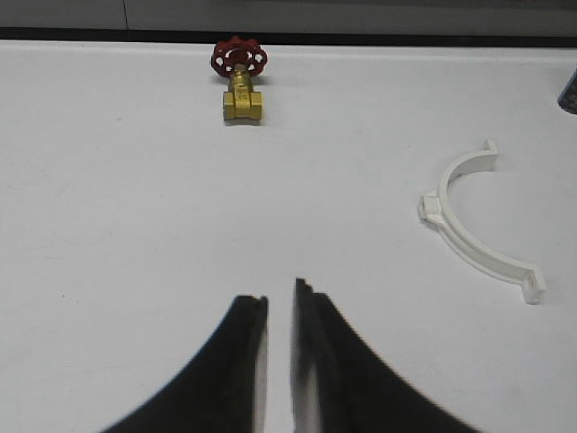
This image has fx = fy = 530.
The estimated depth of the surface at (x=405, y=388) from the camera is 8.0 cm.
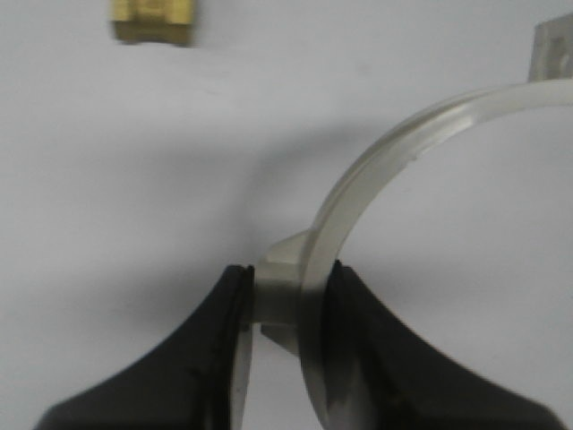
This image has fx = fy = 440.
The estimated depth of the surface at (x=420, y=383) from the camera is 6.6 cm.
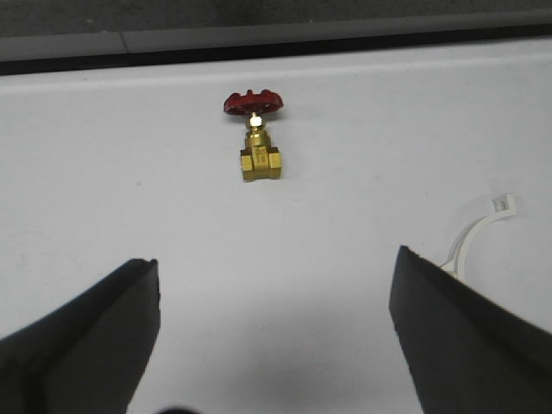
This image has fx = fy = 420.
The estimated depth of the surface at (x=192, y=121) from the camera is 39.2 cm.
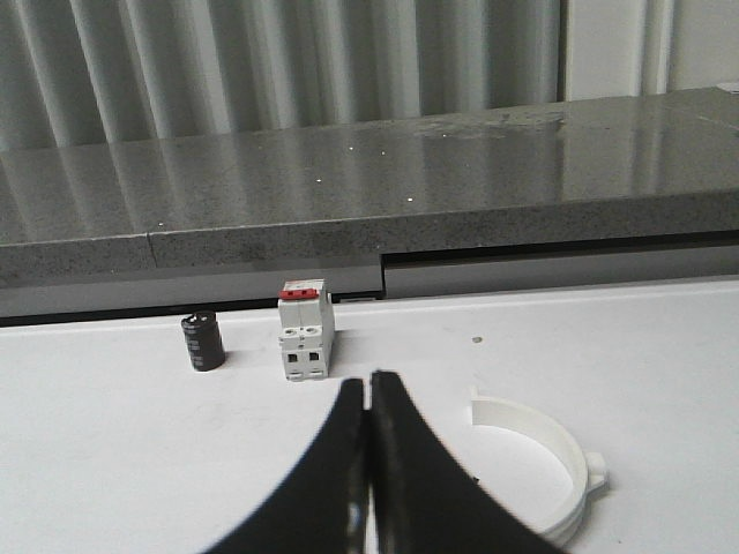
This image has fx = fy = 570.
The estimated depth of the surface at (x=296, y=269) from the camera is 58.6 cm.
